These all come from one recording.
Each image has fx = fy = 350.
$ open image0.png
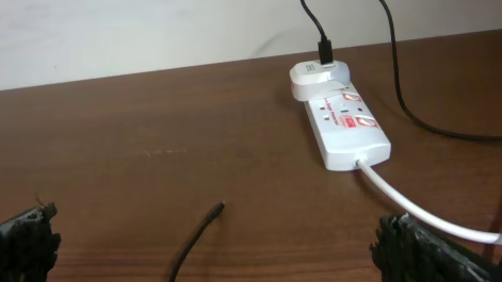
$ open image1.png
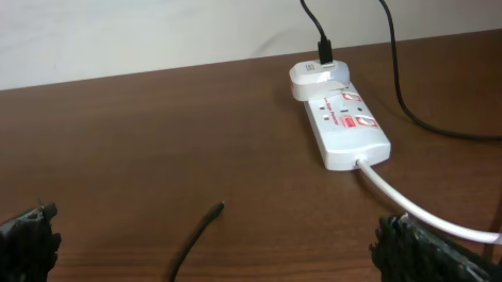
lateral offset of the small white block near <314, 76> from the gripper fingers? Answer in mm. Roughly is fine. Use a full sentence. Lining my fingers up with the small white block near <314, 76> takes a sideways move of 112mm to the right.
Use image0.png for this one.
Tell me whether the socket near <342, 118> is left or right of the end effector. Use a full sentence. Relative to the gripper, the socket near <342, 118> is on the right.
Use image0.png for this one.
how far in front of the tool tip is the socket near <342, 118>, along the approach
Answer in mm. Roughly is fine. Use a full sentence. Along the tool axis, the socket near <342, 118> sits beyond the tool tip by 270mm.
